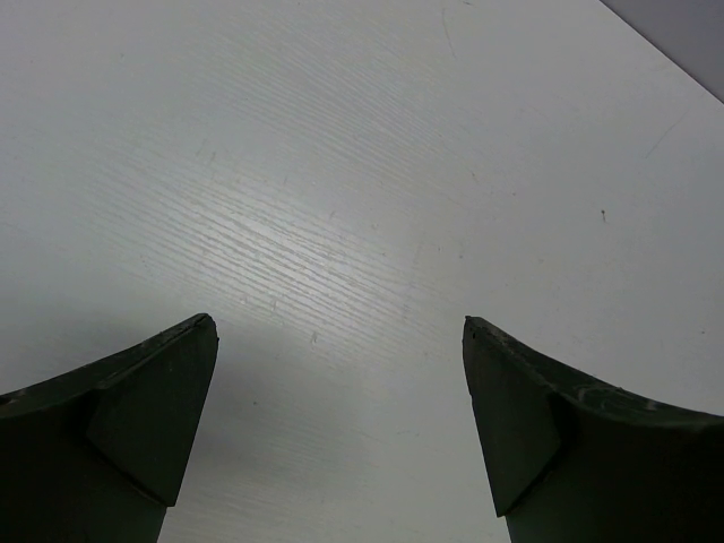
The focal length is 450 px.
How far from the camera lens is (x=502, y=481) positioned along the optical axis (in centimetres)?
10.8

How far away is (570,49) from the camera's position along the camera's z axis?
1.166ft

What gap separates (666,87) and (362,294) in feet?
1.119

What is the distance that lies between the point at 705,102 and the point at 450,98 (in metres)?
0.271

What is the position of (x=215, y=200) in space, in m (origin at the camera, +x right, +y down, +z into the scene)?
(-0.081, -0.044, 0.261)

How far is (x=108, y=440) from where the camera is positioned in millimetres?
85

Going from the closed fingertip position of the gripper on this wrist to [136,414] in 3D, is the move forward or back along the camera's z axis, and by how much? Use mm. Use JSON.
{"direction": "back", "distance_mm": 53}

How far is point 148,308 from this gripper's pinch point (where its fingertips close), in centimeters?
14.6

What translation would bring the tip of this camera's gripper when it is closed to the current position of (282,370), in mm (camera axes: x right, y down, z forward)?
(-38, 41, 120)

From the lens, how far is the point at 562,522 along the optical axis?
3.11 inches

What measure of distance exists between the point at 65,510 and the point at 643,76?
47.8 centimetres

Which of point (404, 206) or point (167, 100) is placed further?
point (404, 206)

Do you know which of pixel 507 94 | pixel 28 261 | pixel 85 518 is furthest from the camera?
pixel 507 94

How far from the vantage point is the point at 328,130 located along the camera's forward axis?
0.286 metres

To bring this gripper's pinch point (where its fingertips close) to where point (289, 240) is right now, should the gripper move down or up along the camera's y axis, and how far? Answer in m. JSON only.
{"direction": "up", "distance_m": 0.039}

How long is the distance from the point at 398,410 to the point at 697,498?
24.9 centimetres

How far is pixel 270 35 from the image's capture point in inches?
10.88

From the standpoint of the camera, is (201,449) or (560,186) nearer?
(201,449)

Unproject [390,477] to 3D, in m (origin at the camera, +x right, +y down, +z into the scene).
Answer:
(0.024, 0.132, 0.289)

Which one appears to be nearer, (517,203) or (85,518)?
(85,518)

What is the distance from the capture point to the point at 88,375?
9.2cm

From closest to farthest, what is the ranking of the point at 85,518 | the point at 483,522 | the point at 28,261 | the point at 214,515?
the point at 85,518
the point at 28,261
the point at 214,515
the point at 483,522

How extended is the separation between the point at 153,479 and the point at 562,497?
88mm

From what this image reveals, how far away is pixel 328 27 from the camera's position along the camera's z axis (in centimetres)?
28.9

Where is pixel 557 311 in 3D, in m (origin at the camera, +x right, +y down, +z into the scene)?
(0.156, 0.027, 0.339)

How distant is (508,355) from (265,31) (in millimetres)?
259

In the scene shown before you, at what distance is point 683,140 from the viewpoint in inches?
15.49
